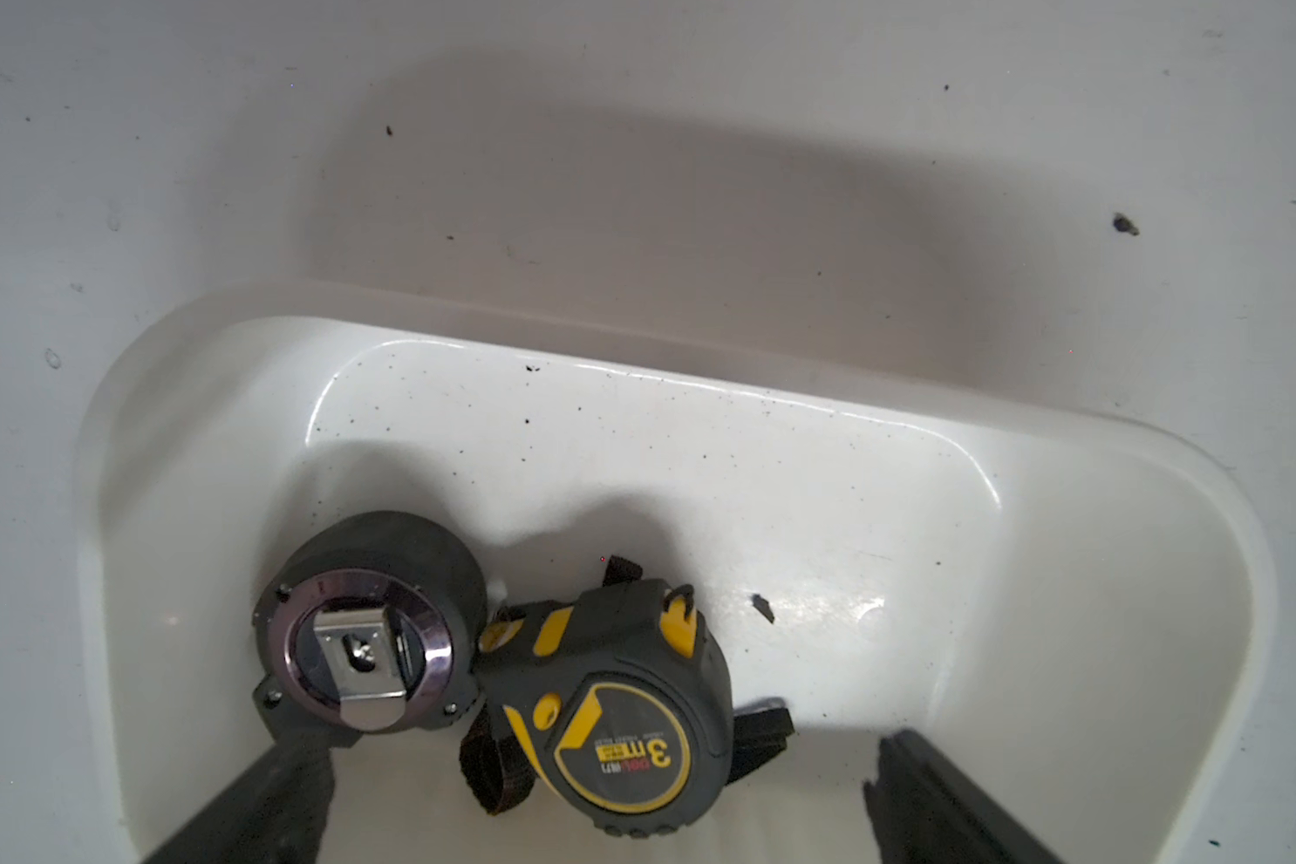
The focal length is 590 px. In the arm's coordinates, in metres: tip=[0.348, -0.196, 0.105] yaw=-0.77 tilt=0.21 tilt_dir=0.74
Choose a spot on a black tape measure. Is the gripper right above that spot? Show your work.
Black tape measure: at (603, 675)
Going straight down, the gripper lands at: (599, 521)
Error right in the picture ≈ 0.000 m
Error up in the picture ≈ -0.022 m
Picture right, in the arm's axes = (cos(yaw), sin(yaw)) = (cos(-0.77), sin(-0.77)) = (0.718, -0.696)
Picture up, in the arm's axes = (-sin(yaw), cos(yaw)) = (0.696, 0.718)
Move = error right × picture right + error up × picture up = 0.000 × (0.718, -0.696) + (-0.022) × (0.696, 0.718) = (-0.015, -0.016) m
Goal = tip + move = (0.348, -0.196) + (-0.015, -0.016) = (0.333, -0.212) m
Distance to move = √((-0.015)² + (-0.016)²) = 0.022 m
Lined up (within 0.02 m)? 0.022 ≥ 0.02, so no
